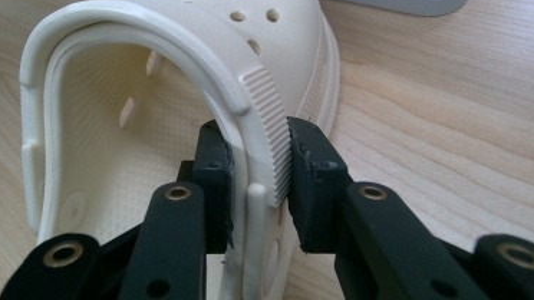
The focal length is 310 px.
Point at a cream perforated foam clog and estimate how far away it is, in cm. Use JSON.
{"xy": [204, 52], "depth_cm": 7.9}
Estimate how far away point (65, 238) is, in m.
0.06
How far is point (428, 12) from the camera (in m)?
0.18
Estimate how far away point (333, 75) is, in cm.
16.6
